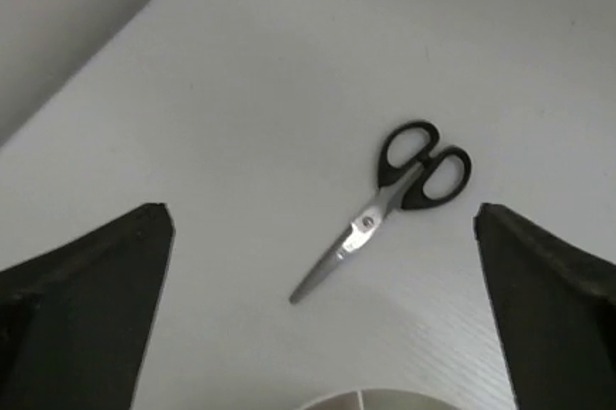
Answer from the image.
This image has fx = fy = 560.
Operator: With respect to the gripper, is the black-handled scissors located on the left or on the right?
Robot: right
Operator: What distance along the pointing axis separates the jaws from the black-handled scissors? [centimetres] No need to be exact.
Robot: 15 centimetres
